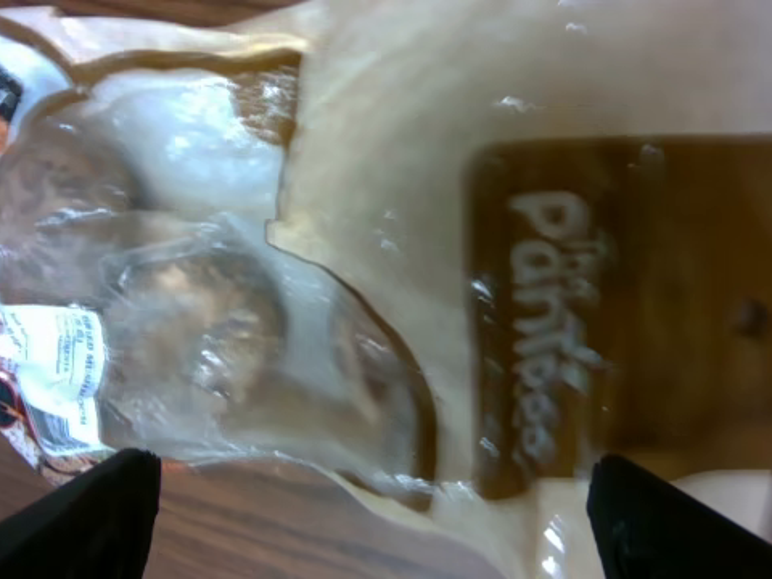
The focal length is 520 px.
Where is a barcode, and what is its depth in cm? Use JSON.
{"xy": [61, 444], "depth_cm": 15.3}
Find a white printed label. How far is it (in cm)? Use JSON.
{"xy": [47, 344], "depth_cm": 14.4}
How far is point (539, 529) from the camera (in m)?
0.129
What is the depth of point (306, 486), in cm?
16.3
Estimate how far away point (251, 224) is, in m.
0.130
